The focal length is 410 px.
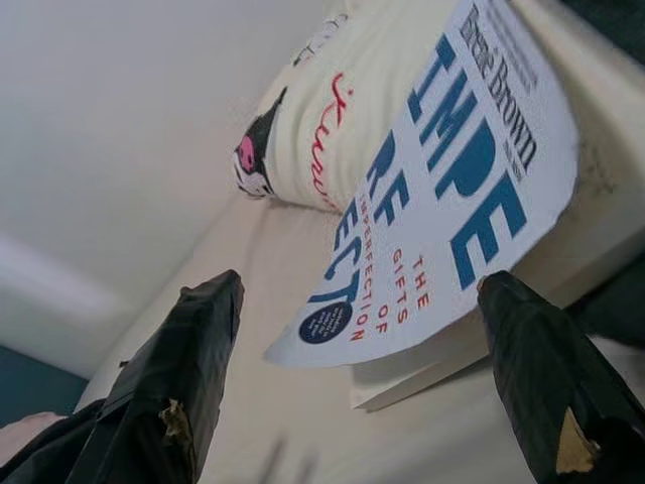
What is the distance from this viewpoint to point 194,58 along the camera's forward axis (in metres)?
0.893

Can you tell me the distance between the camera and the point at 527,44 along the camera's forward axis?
145mm

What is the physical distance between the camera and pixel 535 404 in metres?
0.077

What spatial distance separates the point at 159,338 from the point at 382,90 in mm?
246

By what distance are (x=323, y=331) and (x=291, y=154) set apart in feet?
0.689

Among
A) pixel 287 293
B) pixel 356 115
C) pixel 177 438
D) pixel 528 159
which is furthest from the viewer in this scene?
pixel 287 293

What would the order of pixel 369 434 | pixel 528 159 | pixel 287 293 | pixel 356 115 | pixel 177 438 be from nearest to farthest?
pixel 177 438, pixel 528 159, pixel 369 434, pixel 356 115, pixel 287 293

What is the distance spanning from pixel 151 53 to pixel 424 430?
37.38 inches

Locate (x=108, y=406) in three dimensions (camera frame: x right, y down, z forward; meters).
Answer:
(-0.034, 0.026, 0.065)

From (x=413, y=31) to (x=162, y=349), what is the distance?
0.257 m

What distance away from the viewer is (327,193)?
0.347 meters

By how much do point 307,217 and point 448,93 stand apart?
31.1 cm

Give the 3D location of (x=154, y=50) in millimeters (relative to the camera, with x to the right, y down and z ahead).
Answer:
(-366, -413, 887)

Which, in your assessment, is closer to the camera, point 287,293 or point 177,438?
point 177,438

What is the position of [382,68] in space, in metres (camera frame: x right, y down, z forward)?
(0.042, -0.120, 0.284)

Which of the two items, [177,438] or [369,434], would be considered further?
[369,434]

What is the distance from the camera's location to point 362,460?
23.4 centimetres

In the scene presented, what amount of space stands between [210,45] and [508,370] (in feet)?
3.121

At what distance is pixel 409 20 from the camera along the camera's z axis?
0.271 meters

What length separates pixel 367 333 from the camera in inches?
8.27

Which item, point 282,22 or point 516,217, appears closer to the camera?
point 516,217

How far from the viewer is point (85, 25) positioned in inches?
34.02

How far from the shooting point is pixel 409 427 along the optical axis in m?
0.217
